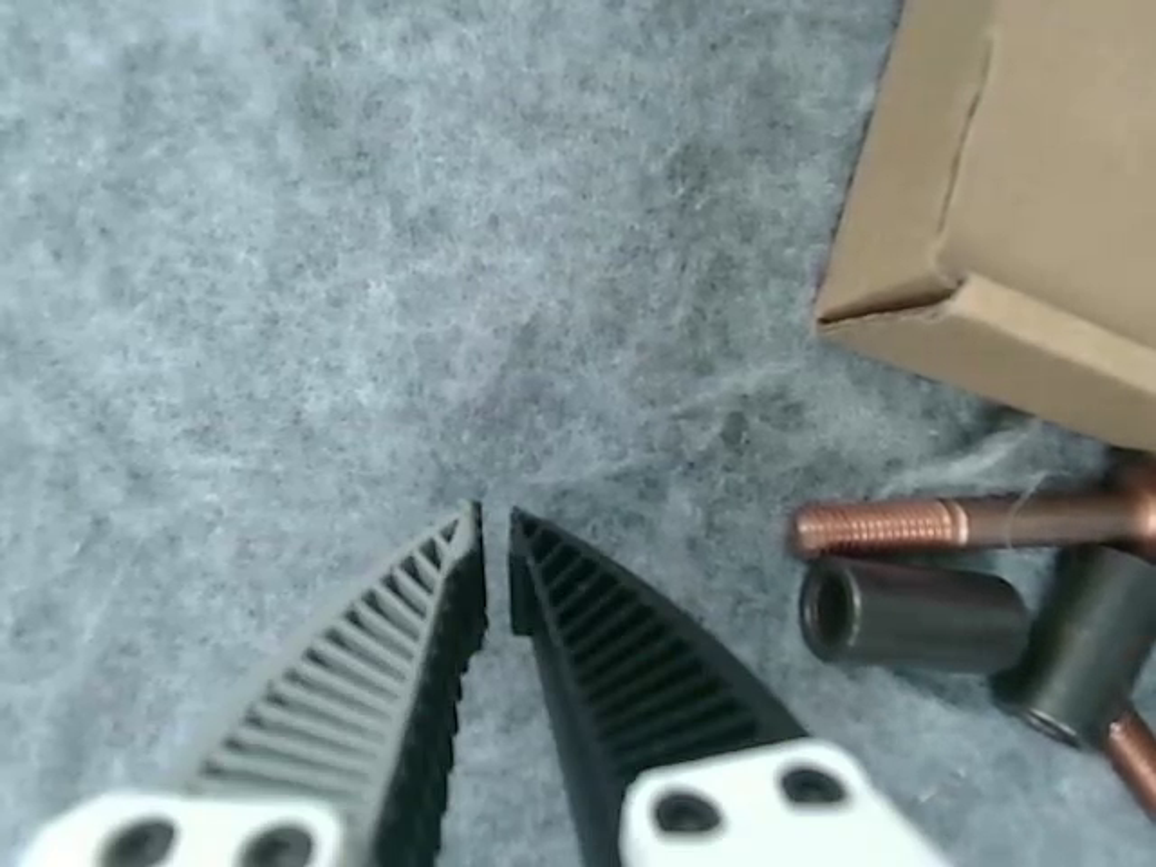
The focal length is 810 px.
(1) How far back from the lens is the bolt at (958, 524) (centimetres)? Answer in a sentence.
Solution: From the viewpoint of this photo, the bolt at (958, 524) is 14.3 cm away.
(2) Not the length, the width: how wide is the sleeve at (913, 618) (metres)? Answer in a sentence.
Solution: The breadth of the sleeve at (913, 618) is about 0.017 m.
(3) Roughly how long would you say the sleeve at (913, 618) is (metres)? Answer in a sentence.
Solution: Along its longest axis, the sleeve at (913, 618) measures 0.037 m.
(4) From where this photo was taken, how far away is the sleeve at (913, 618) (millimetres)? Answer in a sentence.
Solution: Measured from the camera, the sleeve at (913, 618) is 134 mm away.
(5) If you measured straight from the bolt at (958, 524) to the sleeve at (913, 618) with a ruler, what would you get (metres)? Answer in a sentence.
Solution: Measured point to point, the bolt at (958, 524) and the sleeve at (913, 618) are 0.021 m apart.
